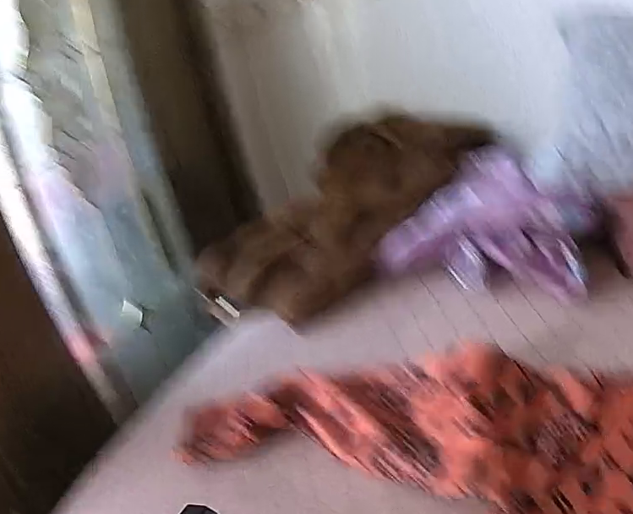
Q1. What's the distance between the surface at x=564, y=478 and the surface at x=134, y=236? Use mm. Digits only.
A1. 925

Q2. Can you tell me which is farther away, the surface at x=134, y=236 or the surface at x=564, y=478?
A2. surface at x=134, y=236

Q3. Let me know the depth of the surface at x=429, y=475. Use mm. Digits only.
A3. 388

